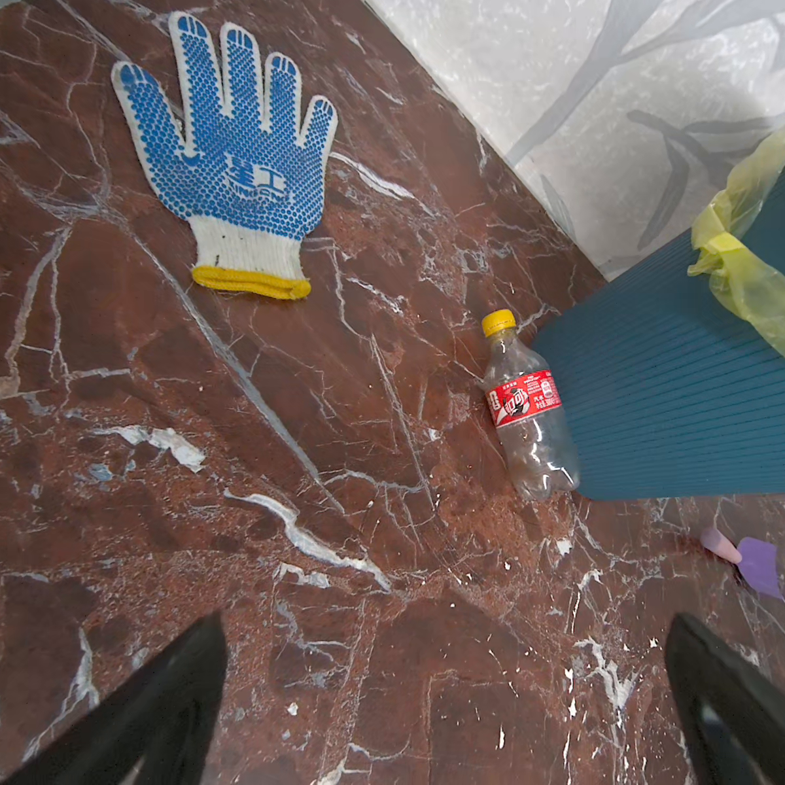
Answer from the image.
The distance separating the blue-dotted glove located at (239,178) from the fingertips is 334 mm.
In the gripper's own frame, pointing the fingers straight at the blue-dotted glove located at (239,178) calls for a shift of 145 mm to the left and 74 mm up.
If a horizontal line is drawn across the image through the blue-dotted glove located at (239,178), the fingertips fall below it.
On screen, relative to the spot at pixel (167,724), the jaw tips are higher.
